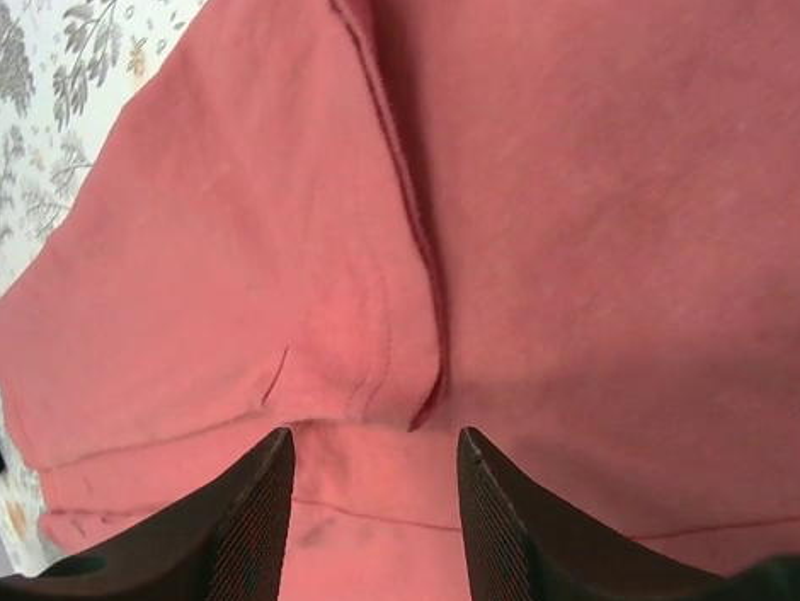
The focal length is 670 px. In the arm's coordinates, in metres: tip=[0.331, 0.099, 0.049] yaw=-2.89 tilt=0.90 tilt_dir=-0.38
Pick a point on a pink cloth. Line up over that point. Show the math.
Pink cloth: pixel (581, 201)
Where the gripper would land: (475, 394)
Gap right in the picture: about 0.024 m
Gap up in the picture: about 0.053 m
Picture right, in the arm's axes = (cos(yaw), sin(yaw)) = (cos(-2.89), sin(-2.89)) = (-0.969, -0.249)
Picture up, in the arm's axes = (-sin(yaw), cos(yaw)) = (0.249, -0.969)
Move = gap right * picture right + gap up * picture up = 0.024 * (-0.969, -0.249) + 0.053 * (0.249, -0.969) = (-0.010, -0.057) m
Target = tip + move = (0.331, 0.099) + (-0.010, -0.057) = (0.321, 0.042) m
Length of the move = sqrt((-0.010)^2 + (-0.057)^2) = 0.058 m
Lined up already (within 0.02 m)? 0.058 >= 0.02, so no
